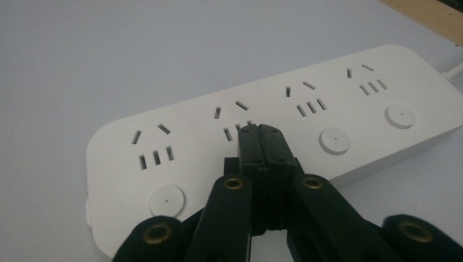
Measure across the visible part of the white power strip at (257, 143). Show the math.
Actual span ≈ 20.1 cm
Edge pixels: (89, 196), (450, 84)
Span in pixels = √((450 − 89)² + (196 − 84)²) = 378 px
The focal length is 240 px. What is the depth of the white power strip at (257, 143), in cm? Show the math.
Distance from the camera = focal length × actual span ÷ span in pixels = 240 × 20.1 ÷ 378 = 12.8 cm
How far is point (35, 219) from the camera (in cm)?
12.5
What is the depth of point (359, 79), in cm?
14.0
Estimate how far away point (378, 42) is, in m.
0.206
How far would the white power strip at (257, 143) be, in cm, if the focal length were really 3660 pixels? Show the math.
Distance from the camera = focal length × actual span ÷ span in pixels = 3660 × 20.1 ÷ 378 = 194.6 cm
